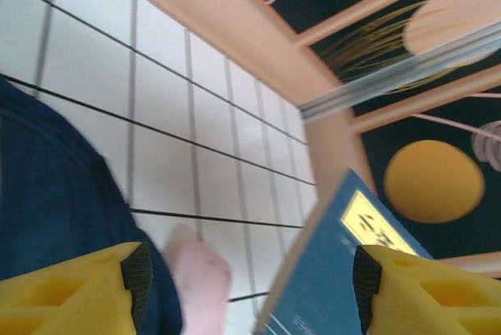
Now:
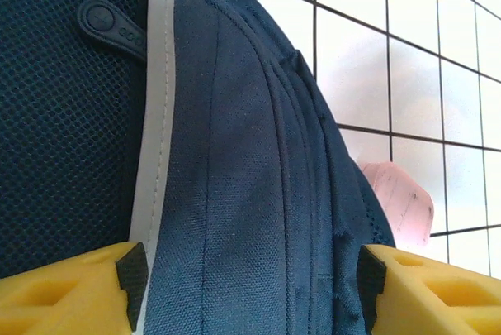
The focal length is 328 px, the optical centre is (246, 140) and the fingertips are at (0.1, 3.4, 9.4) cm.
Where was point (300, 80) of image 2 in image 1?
[102, 175]
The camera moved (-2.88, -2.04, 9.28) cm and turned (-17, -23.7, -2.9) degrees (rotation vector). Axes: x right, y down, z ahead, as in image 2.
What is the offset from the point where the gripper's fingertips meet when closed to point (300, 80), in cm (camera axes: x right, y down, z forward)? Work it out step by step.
Match in image 1: (102, 175)
Lens distortion: small
With the camera's turn undone = (102, 175) rotated by (17, 23.7, 2.9) degrees = (247, 73)
Shift in x = 247 - 300 = -53 px
Pixels from centre = 247 - 246 = 1 px
Depth = (focal length * move right - pixels from centre * move ahead) / shift = (328 * (-2.88) - 1 * 9.28) / (-53) = (-944.64 - 9.28) / (-53) = -953.92 / (-53) = 18.0 cm
Right of the camera = (x - centre x) * depth / focal length = (300 - 246) * 18.0 / 328 = 3.0 cm
Down from the camera = (y - centre y) * depth / focal length = (80 - 140) * 18.0 / 328 = -3.3 cm
From the fingertips = (right, down, depth) - fingertips = (3.0, -3.3, 18.0) - (0.1, 3.4, 9.4) = (2.9, -6.7, 8.6) cm
Is that point where the fingertips would close? no
